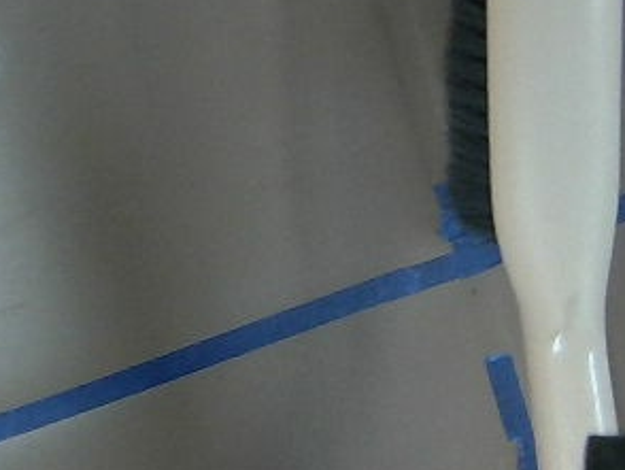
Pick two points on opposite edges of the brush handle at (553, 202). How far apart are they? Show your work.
Physical size ≈ 3.4 cm
Opposite edges: (494, 202), (615, 204)
Size in the image = √((615 − 494)² + (204 − 202)²) = 121 px
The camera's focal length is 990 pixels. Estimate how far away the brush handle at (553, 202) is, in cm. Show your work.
Distance = focal length × physical size ÷ size in the image = 990 × 3.4 ÷ 121 = 27.8 cm
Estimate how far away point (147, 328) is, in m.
0.33
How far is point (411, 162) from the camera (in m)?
0.32
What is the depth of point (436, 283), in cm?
33.0
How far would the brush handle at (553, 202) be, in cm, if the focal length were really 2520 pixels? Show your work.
Distance = focal length × physical size ÷ size in the image = 2520 × 3.4 ÷ 121 = 70.8 cm
